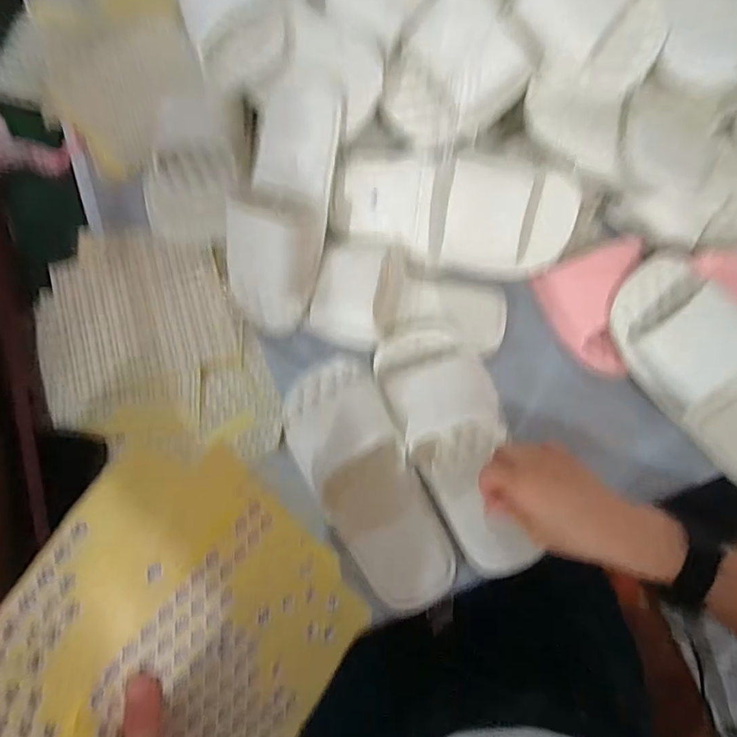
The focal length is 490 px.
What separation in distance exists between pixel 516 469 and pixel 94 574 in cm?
29.3

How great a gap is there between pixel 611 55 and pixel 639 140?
0.244 ft

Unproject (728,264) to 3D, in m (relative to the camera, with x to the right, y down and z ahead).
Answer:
(0.338, -0.097, 0.441)

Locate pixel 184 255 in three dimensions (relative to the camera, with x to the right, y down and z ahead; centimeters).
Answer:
(-19.4, -11.9, 54.6)

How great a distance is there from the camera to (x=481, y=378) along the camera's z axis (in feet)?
1.526

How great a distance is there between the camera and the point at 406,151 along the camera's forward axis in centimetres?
47.7

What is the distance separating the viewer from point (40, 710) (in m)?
0.255

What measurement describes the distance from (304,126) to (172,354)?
0.254 m

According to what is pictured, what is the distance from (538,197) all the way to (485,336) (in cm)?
13.3

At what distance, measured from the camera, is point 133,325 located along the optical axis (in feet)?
1.703

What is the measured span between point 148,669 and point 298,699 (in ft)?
0.393

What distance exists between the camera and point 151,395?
0.496 m

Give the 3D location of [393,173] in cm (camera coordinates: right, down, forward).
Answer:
(2.6, -18.2, 47.4)

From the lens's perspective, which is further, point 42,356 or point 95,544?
point 42,356

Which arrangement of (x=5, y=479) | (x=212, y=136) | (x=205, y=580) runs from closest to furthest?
1. (x=205, y=580)
2. (x=5, y=479)
3. (x=212, y=136)

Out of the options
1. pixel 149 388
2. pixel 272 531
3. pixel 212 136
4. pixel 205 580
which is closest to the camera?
pixel 205 580

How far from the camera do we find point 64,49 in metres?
0.637

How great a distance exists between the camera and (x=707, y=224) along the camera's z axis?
46.8 centimetres

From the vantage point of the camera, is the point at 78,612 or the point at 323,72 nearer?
the point at 78,612

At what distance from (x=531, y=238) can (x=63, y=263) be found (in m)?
0.478

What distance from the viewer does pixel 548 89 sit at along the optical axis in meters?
0.437

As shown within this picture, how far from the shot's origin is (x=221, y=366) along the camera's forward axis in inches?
19.86

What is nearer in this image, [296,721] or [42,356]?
[296,721]
